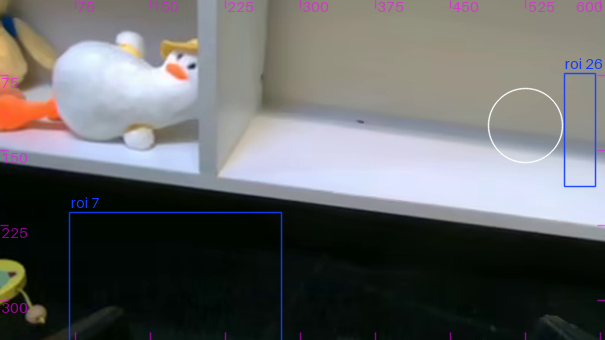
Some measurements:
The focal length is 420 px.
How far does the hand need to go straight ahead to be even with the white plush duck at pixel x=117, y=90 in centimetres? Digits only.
23.0
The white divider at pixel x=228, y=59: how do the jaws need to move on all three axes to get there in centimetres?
left 7.9, up 1.6 and forward 24.1
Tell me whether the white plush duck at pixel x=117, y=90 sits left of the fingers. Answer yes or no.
Yes.
